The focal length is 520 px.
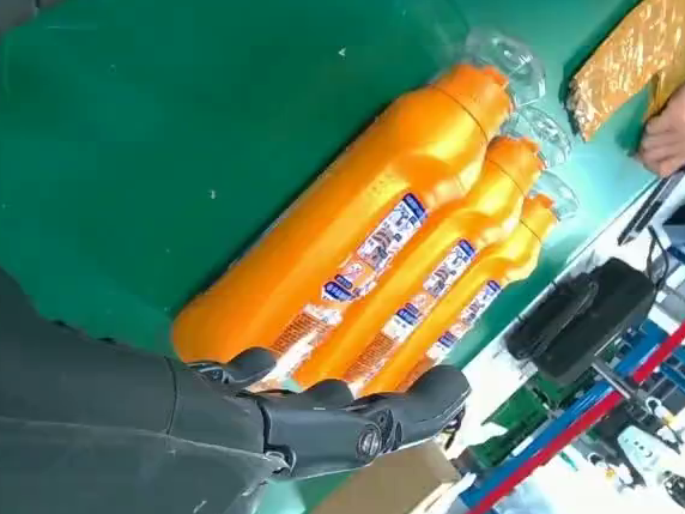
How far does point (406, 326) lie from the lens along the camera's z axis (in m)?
0.43

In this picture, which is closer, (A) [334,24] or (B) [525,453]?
(A) [334,24]

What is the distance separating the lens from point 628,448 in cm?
336.4

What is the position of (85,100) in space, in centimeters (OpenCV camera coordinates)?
(-11.1, -6.8, 22.3)

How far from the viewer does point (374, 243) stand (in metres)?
0.32

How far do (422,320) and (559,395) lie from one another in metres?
2.12

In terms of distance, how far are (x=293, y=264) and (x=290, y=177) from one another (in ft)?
0.19

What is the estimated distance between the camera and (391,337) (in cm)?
42.2

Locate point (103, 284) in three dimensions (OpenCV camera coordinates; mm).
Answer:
(-136, 16, 293)

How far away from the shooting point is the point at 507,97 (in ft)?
1.07

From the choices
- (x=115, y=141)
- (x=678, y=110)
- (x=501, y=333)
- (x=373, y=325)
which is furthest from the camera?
(x=501, y=333)

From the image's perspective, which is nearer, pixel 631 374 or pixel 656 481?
pixel 631 374

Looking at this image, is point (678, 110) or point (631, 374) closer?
point (678, 110)

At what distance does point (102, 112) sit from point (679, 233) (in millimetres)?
1199

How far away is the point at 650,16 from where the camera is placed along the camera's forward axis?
0.46 m

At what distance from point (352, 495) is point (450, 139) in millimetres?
733

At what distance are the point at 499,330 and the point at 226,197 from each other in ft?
2.12

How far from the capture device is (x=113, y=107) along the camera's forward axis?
0.760 ft

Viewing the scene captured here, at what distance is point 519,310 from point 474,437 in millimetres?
393

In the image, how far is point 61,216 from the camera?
0.822 feet

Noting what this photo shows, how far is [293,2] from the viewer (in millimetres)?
253

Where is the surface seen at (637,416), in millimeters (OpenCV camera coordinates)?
(1987, 1073, 3476)

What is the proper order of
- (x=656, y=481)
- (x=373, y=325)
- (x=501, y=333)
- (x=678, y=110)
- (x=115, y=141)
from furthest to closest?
(x=656, y=481) > (x=501, y=333) > (x=678, y=110) > (x=373, y=325) > (x=115, y=141)
